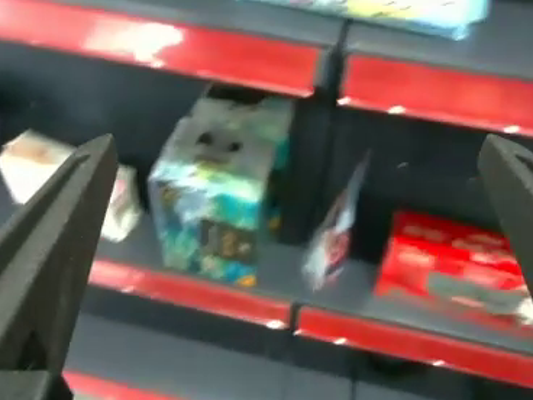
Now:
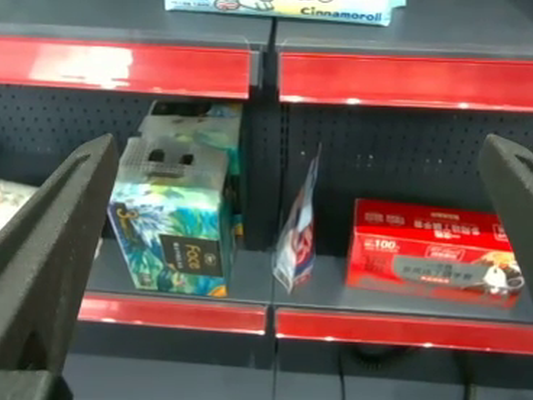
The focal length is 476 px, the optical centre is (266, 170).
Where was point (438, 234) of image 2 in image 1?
[477, 256]
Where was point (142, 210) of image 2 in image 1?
[185, 191]
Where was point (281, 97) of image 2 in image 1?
[337, 99]
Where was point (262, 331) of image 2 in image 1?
[282, 325]
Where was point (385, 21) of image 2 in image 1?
[460, 34]
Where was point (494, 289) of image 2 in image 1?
[527, 320]
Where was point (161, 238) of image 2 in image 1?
[199, 221]
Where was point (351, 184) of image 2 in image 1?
[396, 194]
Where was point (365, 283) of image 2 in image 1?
[394, 294]
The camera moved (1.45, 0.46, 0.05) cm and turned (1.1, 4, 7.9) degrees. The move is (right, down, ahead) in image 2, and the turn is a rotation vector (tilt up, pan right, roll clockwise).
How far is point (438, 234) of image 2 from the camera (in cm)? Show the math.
Match in image 1: (477, 256)
Lens distortion: small
Without the rotation = (477, 256) rotated by (-1.1, -4, -7.9) degrees = (449, 236)
Disparity in x = 449 - 438 = 11 px
Pixels from centre = 449 - 266 = 183 px
Depth = (focal length × move right - pixels from centre × move ahead) / disparity = (476 × 1.45 - 183 × 0.05) / 11 = (690.2 - 9.15) / 11 = 681.05 / 11 = 61.9 cm
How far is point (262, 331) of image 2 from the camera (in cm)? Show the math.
Match in image 1: (282, 325)
Lens distortion: small
Without the rotation = (282, 325) rotated by (-1.1, -4, -7.9) degrees = (271, 334)
Disparity in x = 271 - 262 = 9 px, too small to triangulate
Depth by eye ≈ 67.5 cm
